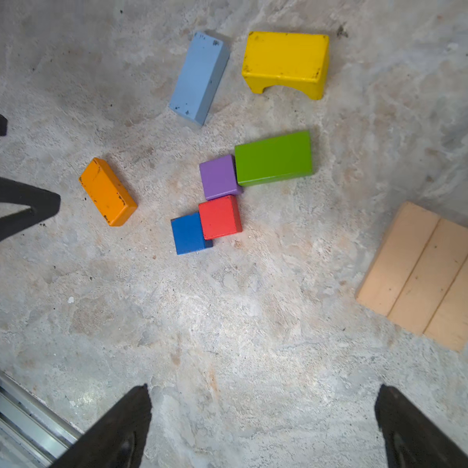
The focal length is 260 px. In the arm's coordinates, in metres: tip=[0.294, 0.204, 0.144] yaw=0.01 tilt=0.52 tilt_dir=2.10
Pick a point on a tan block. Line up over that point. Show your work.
Tan block: at (408, 233)
Going straight down, the gripper lands at: (302, 312)
Offset right in the image: about 0.077 m
Offset up in the image: about 0.060 m
Image right, in the arm's axes = (cos(yaw), sin(yaw)) = (cos(0.01), sin(0.01)) = (1.000, 0.010)
Image up, in the arm's axes = (-sin(yaw), cos(yaw)) = (-0.010, 1.000)
Move = offset right * image right + offset up * image up = 0.077 * (1.000, 0.010) + 0.060 * (-0.010, 1.000) = (0.076, 0.061) m
Goal = tip + move = (0.294, 0.204) + (0.076, 0.061) = (0.370, 0.265) m
Distance to move = sqrt(0.076^2 + 0.061^2) = 0.097 m
Lined up before the move (within 0.02 m)? 0.097 >= 0.02, so no
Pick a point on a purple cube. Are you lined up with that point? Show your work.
Purple cube: at (218, 169)
Going straight down, the gripper lands at: (302, 312)
Offset right in the image: about -0.066 m
Offset up in the image: about 0.111 m
Image right, in the arm's axes = (cos(yaw), sin(yaw)) = (cos(0.01), sin(0.01)) = (1.000, 0.010)
Image up, in the arm's axes = (-sin(yaw), cos(yaw)) = (-0.010, 1.000)
Move = offset right * image right + offset up * image up = -0.066 * (1.000, 0.010) + 0.111 * (-0.010, 1.000) = (-0.067, 0.110) m
Goal = tip + move = (0.294, 0.204) + (-0.067, 0.110) = (0.227, 0.314) m
Distance to move = sqrt((-0.067)^2 + 0.110^2) = 0.129 m
Lined up (within 0.02 m)? 0.129 >= 0.02, so no
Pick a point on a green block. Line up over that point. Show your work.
Green block: at (273, 160)
Going straight down, the gripper lands at: (302, 312)
Offset right in the image: about -0.020 m
Offset up in the image: about 0.114 m
Image right, in the arm's axes = (cos(yaw), sin(yaw)) = (cos(0.01), sin(0.01)) = (1.000, 0.010)
Image up, in the arm's axes = (-sin(yaw), cos(yaw)) = (-0.010, 1.000)
Move = offset right * image right + offset up * image up = -0.020 * (1.000, 0.010) + 0.114 * (-0.010, 1.000) = (-0.021, 0.114) m
Goal = tip + move = (0.294, 0.204) + (-0.021, 0.114) = (0.273, 0.318) m
Distance to move = sqrt((-0.021)^2 + 0.114^2) = 0.116 m
Lined up before the move (within 0.02 m)? 0.116 >= 0.02, so no
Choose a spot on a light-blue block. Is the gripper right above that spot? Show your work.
Light-blue block: at (208, 52)
Going straight down, the gripper lands at: (302, 312)
Offset right in the image: about -0.073 m
Offset up in the image: about 0.199 m
Image right, in the arm's axes = (cos(yaw), sin(yaw)) = (cos(0.01), sin(0.01)) = (1.000, 0.010)
Image up, in the arm's axes = (-sin(yaw), cos(yaw)) = (-0.010, 1.000)
Move = offset right * image right + offset up * image up = -0.073 * (1.000, 0.010) + 0.199 * (-0.010, 1.000) = (-0.075, 0.198) m
Goal = tip + move = (0.294, 0.204) + (-0.075, 0.198) = (0.219, 0.402) m
Distance to move = sqrt((-0.075)^2 + 0.198^2) = 0.212 m
Lined up (within 0.02 m)? 0.212 >= 0.02, so no
